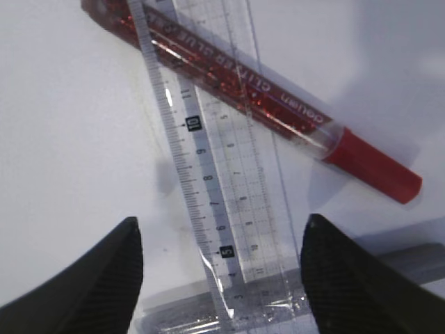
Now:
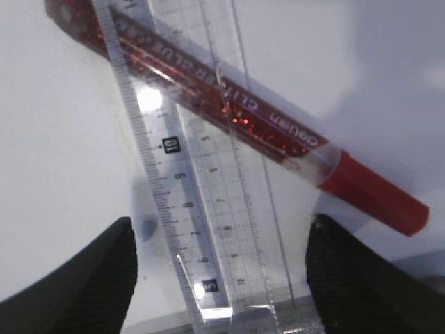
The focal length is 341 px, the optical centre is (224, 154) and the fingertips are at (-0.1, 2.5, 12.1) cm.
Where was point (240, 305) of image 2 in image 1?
[254, 269]
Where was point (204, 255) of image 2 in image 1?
[221, 223]
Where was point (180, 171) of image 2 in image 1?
[201, 147]
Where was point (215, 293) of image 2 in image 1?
[231, 258]
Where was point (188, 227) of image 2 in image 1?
[207, 198]
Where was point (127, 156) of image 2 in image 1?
[151, 138]
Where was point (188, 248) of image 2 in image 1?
[207, 217]
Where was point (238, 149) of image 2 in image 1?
[252, 126]
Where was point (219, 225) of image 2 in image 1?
[235, 196]
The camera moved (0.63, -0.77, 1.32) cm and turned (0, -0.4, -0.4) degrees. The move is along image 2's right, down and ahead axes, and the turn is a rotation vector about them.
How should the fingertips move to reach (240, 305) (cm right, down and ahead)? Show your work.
Match in image 1: (254, 269)
Lens distortion: small
Corrected for the turn = (254, 269) rotated by (0, 0.4, 0.4) degrees = (256, 269)
Disparity in y = 269 - 305 = -36 px
Pixels from centre = 269 - 154 = 115 px
Depth = (focal length * move down - pixels from centre * move ahead) / disparity = (341 * (-0.77) - 115 * 1.32) / (-36) = (-262.57 - 151.8) / (-36) = -414.37 / (-36) = 11.5 cm
Right of the camera = (x - centre x) * depth / focal length = (240 - 224) * 11.5 / 341 = 0.5 cm
Down from the camera = (y - centre y) * depth / focal length = (305 - 154) * 11.5 / 341 = 5.1 cm
From the fingertips = (right, down, depth) - fingertips = (0.5, 5.1, 11.5) - (-0.1, 2.5, 12.1) = (0.6, 2.6, -0.6) cm
Between the fingers? no
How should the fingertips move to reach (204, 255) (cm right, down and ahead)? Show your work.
Match in image 1: (221, 223)
Lens distortion: small
Corrected for the turn = (221, 223) rotated by (0, 0.4, 0.4) degrees = (223, 223)
Disparity in y = 223 - 255 = -32 px
Pixels from centre = 223 - 154 = 69 px
Depth = (focal length * move down - pixels from centre * move ahead) / disparity = (341 * (-0.77) - 69 * 1.32) / (-32) = (-262.57 - 91.08) / (-32) = -353.65 / (-32) = 11.1 cm
Right of the camera = (x - centre x) * depth / focal length = (204 - 224) * 11.1 / 341 = -0.7 cm
Down from the camera = (y - centre y) * depth / focal length = (255 - 154) * 11.1 / 341 = 3.3 cm
From the fingertips = (right, down, depth) - fingertips = (-0.7, 3.3, 11.1) - (-0.1, 2.5, 12.1) = (-0.6, 0.8, -1.0) cm
Between the fingers? yes
